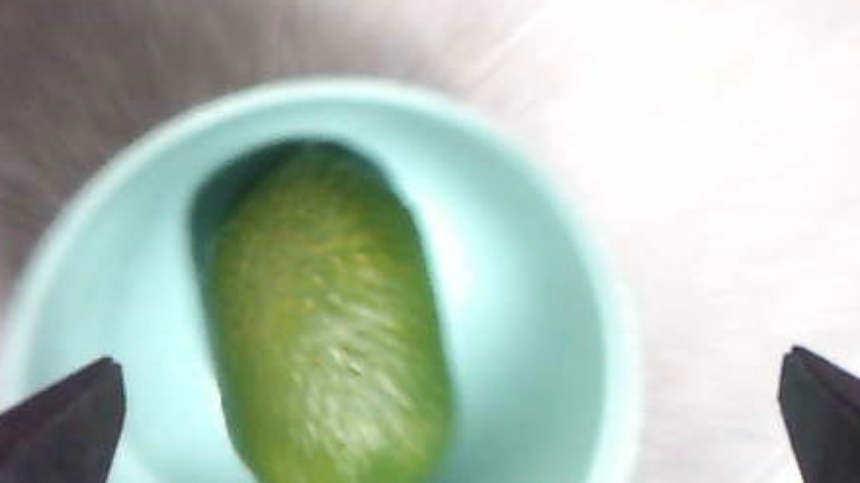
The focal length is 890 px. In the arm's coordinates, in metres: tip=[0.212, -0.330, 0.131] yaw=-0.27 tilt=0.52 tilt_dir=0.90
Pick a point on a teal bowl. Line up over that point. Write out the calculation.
Teal bowl: at (561, 431)
Spot straight below the gripper: (395, 341)
Error right in the image ≈ 0.038 m
Error up in the image ≈ -0.021 m
Image right, in the arm's axes = (cos(yaw), sin(yaw)) = (cos(-0.27), sin(-0.27)) = (0.964, -0.267)
Image up, in the arm's axes = (-sin(yaw), cos(yaw)) = (0.267, 0.964)
Move = error right * image right + error up * image up = 0.038 * (0.964, -0.267) + (-0.021) * (0.267, 0.964) = (0.031, -0.030) m
Target = tip + move = (0.212, -0.330) + (0.031, -0.030) = (0.243, -0.360) m
Length of the move = sqrt(0.031^2 + (-0.030)^2) = 0.043 m
Lined up before moving (within 0.02 m)? 0.043 >= 0.02, so no
